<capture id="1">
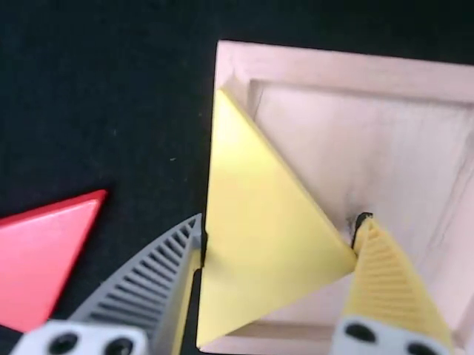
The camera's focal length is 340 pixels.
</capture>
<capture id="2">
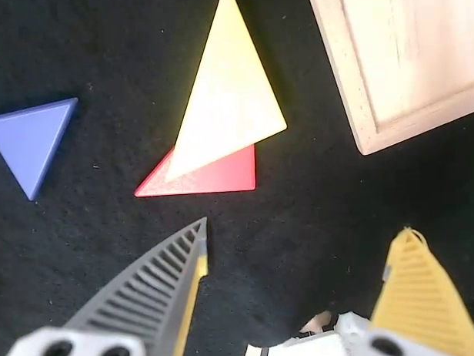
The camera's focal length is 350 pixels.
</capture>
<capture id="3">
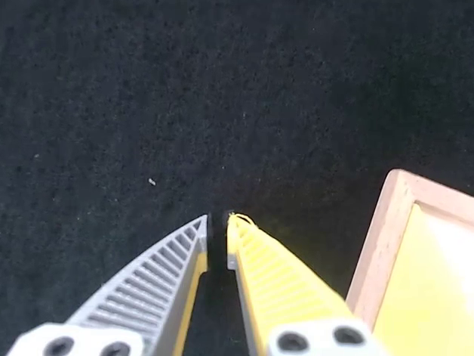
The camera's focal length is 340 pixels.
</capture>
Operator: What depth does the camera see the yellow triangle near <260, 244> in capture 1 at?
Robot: Around 0.11 meters
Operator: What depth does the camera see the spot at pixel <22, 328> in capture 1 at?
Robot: Around 0.13 meters
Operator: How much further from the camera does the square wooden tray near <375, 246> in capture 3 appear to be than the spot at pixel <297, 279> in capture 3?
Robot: Around 0.04 meters
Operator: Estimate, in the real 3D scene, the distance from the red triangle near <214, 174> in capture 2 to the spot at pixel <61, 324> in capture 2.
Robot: Around 0.17 meters
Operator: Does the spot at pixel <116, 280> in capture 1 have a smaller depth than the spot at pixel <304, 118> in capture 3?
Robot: Yes
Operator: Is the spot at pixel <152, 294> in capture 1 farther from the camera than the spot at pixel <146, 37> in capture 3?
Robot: No
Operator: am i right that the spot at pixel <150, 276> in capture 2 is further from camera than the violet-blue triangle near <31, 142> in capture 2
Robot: No
